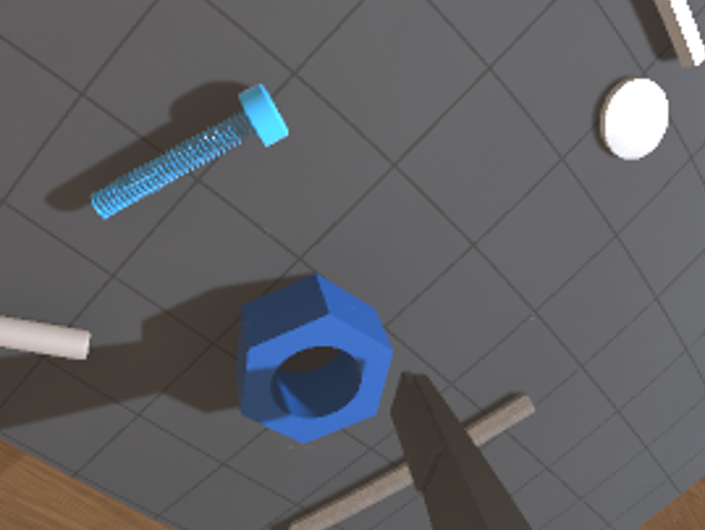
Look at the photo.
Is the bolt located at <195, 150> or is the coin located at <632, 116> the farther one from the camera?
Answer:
Of the bolt located at <195, 150> and the coin located at <632, 116>, the one with the larger depth is the coin.
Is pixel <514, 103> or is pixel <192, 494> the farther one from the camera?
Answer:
Of pixel <514, 103> and pixel <192, 494>, the one with the larger depth is pixel <192, 494>.
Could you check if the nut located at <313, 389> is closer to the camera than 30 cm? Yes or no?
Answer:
yes
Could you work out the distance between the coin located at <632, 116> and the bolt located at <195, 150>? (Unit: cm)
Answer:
The coin located at <632, 116> and the bolt located at <195, 150> sit about 10.2 cm from each other.
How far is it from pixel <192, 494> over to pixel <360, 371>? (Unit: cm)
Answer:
The segment joining pixel <192, 494> and pixel <360, 371> has a length of 7.0 cm.
